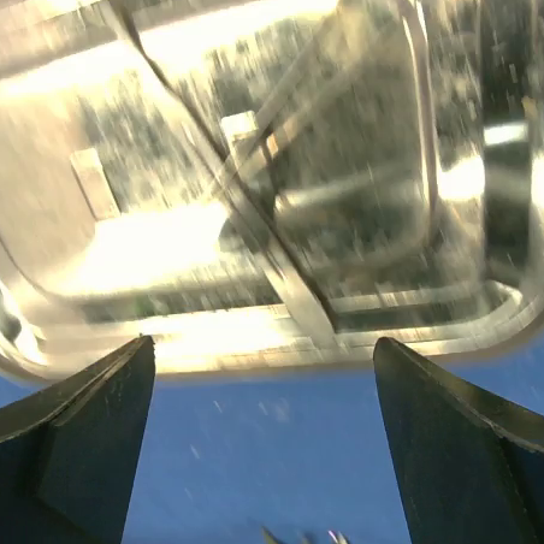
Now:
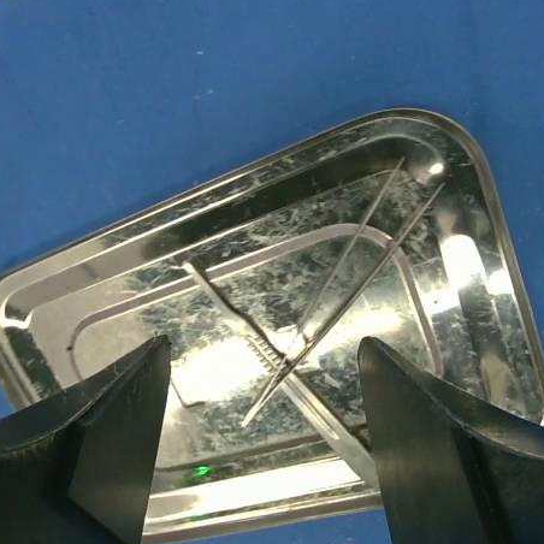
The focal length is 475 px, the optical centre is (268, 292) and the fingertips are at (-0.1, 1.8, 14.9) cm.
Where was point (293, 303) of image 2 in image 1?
[250, 82]
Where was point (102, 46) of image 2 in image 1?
out of view
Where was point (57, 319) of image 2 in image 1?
out of view
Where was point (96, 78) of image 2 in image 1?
out of view
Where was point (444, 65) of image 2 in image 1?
out of view
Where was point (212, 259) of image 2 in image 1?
out of view
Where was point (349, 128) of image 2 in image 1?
out of view
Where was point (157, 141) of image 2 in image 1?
out of view
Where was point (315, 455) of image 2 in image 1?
[257, 302]
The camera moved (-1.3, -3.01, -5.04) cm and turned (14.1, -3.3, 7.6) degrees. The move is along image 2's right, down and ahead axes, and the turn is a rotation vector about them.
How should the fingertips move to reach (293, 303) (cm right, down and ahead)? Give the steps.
Same point in image 1: (250, 82)
Lens distortion: small
Corrected for the turn = (250, 82) rotated by (-14.1, 3.3, -7.6) degrees = (260, 212)
Shift in y = 212 - 303 = -91 px
Pixels from centre = 212 - 292 = -80 px
Depth = (focal length · move down - pixels from centre · move ahead) / shift = (475 · (-3.01) - (-80) · (-5.04)) / (-91) = (-1429.75 - 403.2) / (-91) = -1832.95 / (-91) = 20.1 cm
Right of the camera = (x - centre x) · depth / focal length = (293 - 268) · 20.1 / 475 = 1.1 cm
Down from the camera = (y - centre y) · depth / focal length = (303 - 292) · 20.1 / 475 = 0.5 cm
Offset = (right, down, depth) - fingertips = (1.1, 0.5, 20.1) - (-0.1, 1.8, 14.9) = (1.2, -1.3, 5.2) cm
Would closing now pinch that exact spot? no
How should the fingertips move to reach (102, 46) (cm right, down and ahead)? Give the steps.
Same point in image 1: out of view, so can't triangulate
Depth by eye ≈ 18.6 cm
Right of the camera ≈ -6.6 cm
Down from the camera ≈ -9.8 cm
Offset = (right, down, depth) - fingertips = (-6.6, -9.8, 18.6) - (-0.1, 1.8, 14.9) = (-6.5, -11.6, 3.7) cm
Would closing now pinch that exact spot? no
